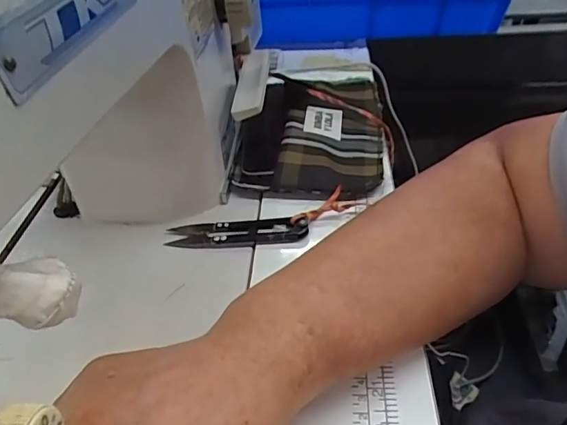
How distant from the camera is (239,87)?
15.33 inches

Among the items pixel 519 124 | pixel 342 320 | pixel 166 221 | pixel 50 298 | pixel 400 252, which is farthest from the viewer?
pixel 166 221

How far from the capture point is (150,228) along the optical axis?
0.370m

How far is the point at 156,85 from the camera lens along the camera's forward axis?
0.308 metres

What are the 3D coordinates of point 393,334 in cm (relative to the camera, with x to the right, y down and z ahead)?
(5.6, 6.2, 24.2)

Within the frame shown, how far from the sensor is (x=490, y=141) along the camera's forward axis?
1.032 ft

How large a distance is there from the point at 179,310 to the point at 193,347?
91 mm

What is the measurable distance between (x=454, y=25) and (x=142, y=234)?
50.8cm

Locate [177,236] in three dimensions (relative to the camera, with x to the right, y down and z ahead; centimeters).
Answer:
(-7.8, 1.8, 35.8)

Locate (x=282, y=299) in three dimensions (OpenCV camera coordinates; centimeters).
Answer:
(0.0, 4.3, 23.8)

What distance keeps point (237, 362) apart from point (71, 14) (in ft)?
0.505

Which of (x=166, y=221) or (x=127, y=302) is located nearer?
(x=127, y=302)

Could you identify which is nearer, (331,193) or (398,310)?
(398,310)

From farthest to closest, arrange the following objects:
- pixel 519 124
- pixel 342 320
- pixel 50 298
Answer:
pixel 519 124
pixel 342 320
pixel 50 298

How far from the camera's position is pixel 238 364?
0.214m

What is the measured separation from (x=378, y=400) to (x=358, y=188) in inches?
6.89

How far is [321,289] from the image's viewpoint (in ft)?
0.794

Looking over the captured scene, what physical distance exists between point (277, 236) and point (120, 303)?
0.375 feet

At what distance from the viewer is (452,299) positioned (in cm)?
26.1

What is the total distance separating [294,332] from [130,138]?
185 millimetres

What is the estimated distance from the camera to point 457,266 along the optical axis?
0.263 meters

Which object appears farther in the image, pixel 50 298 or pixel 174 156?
pixel 174 156

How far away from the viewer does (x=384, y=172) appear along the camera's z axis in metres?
0.394
